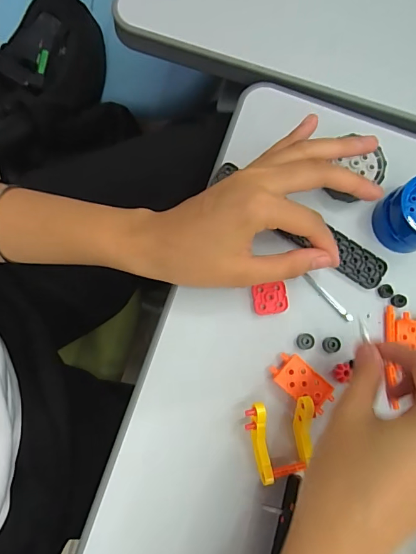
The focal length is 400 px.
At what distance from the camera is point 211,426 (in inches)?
11.12

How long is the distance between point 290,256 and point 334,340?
0.077m

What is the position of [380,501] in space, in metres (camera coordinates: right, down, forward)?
(0.081, 0.106, 0.178)

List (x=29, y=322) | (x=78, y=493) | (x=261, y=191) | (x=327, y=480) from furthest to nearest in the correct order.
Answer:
1. (x=29, y=322)
2. (x=78, y=493)
3. (x=261, y=191)
4. (x=327, y=480)

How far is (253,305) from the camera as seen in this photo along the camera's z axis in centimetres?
30.4

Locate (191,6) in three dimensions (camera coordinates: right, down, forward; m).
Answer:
(-0.021, -0.335, 0.537)

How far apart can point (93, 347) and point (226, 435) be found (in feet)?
1.107

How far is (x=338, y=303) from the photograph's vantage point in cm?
30.9

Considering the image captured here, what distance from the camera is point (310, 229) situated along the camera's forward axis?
0.267 meters

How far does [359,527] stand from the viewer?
6.97 inches

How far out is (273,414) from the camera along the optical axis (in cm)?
28.6

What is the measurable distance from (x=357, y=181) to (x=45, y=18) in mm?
574

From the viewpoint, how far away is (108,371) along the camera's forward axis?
1.836 ft

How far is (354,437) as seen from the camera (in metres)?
0.199

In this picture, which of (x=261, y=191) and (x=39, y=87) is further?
(x=39, y=87)

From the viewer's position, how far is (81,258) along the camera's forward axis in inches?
12.33

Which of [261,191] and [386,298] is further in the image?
[386,298]

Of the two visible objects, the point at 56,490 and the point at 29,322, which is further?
the point at 29,322

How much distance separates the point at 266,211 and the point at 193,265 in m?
0.059

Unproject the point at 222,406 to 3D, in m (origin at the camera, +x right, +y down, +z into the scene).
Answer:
(0.011, 0.096, 0.286)

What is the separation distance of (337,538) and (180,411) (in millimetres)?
137

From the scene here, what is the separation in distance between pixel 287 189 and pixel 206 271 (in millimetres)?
76

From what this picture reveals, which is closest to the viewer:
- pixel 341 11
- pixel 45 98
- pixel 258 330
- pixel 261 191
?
pixel 261 191
